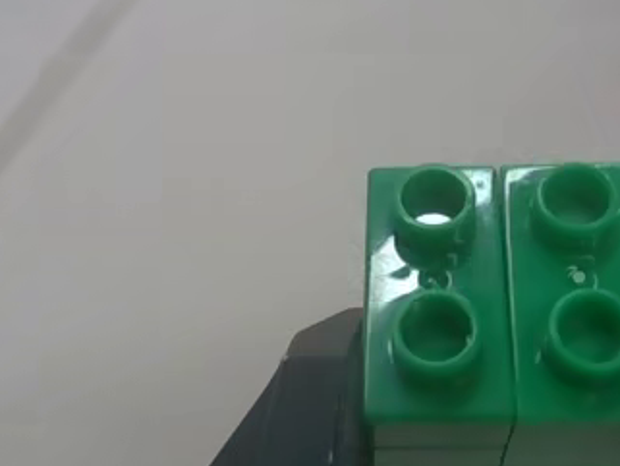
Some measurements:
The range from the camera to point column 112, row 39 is 31.5 centimeters.
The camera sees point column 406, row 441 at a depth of 8.2 centimeters.
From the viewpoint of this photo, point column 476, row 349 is 7.5 centimeters away.
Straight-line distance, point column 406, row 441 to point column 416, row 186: 2.9 centimeters.
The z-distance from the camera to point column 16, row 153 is 28.2 centimeters.
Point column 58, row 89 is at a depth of 30.1 centimeters.
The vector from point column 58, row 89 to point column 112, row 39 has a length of 3.1 centimeters.
